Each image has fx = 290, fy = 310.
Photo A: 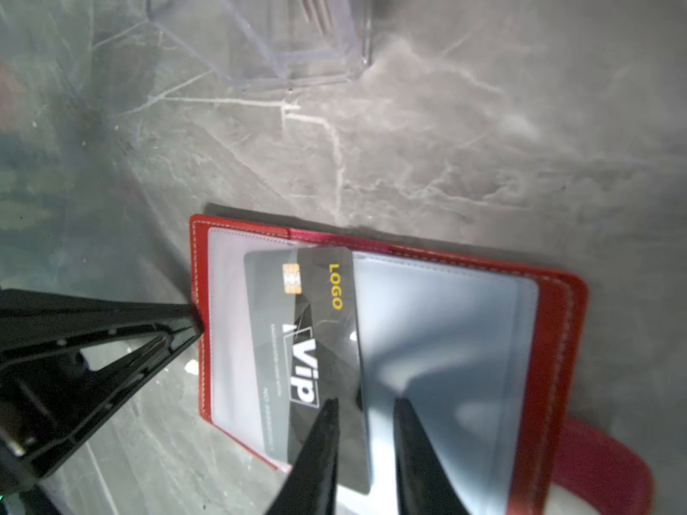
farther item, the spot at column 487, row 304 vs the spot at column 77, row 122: The spot at column 77, row 122.
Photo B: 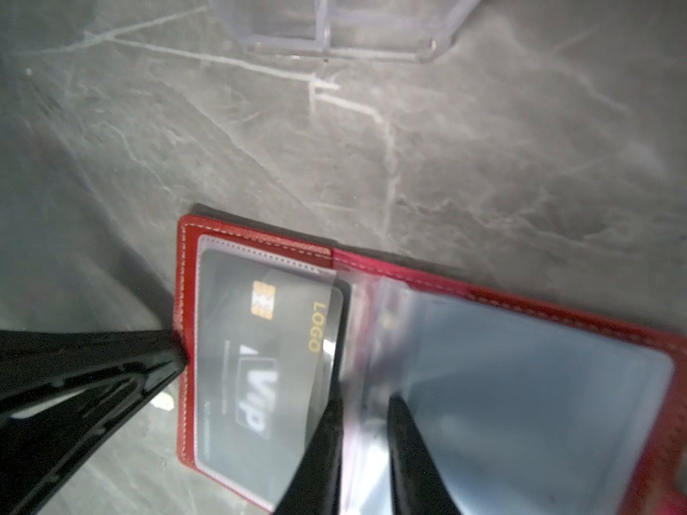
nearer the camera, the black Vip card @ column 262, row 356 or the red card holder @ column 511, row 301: The red card holder.
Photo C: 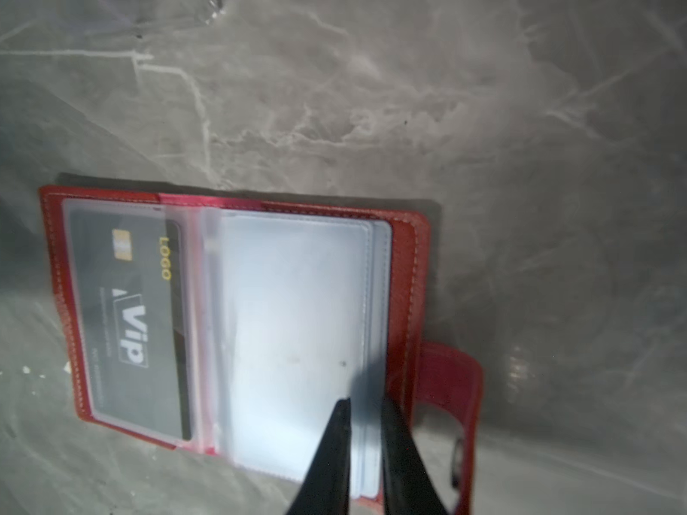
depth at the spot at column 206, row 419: 5 inches.
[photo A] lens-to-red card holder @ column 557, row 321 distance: 3 inches.
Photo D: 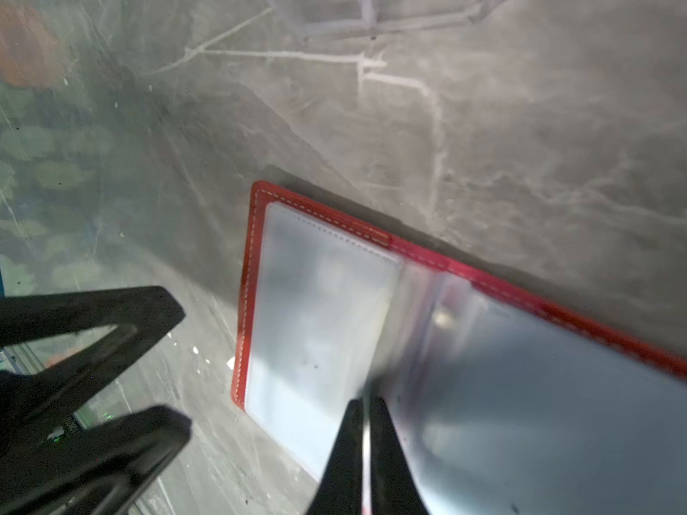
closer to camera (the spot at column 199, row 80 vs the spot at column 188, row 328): The spot at column 199, row 80.
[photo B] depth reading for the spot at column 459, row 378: 3 inches.
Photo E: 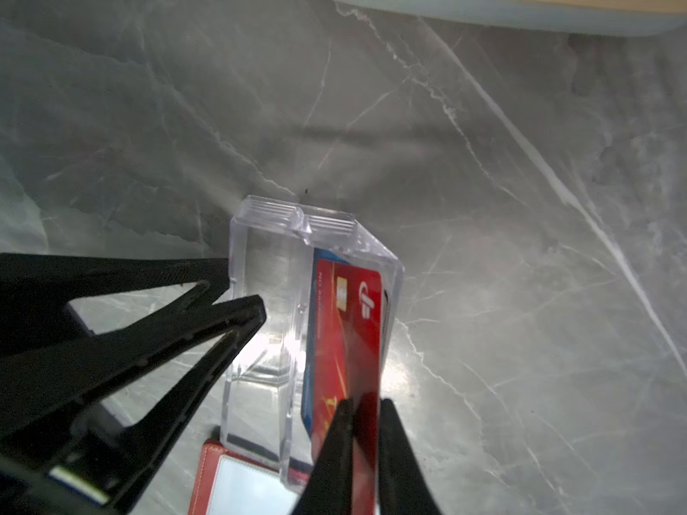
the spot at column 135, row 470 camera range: 4 inches.
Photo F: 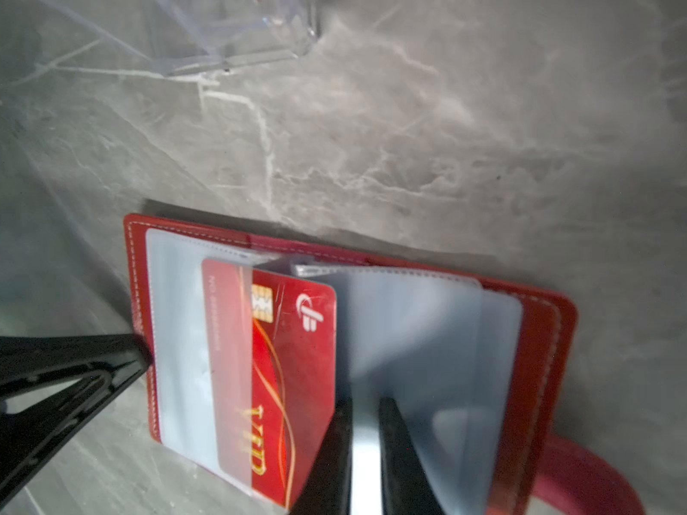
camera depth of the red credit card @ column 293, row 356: 4 inches.
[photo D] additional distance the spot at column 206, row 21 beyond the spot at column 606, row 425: 2 inches.
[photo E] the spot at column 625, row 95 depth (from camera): 5 inches.
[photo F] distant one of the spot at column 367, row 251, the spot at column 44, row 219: The spot at column 44, row 219.
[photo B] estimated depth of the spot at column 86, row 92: 5 inches.
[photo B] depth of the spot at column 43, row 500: 4 inches.
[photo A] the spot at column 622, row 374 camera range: 3 inches.
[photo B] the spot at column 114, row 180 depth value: 5 inches.
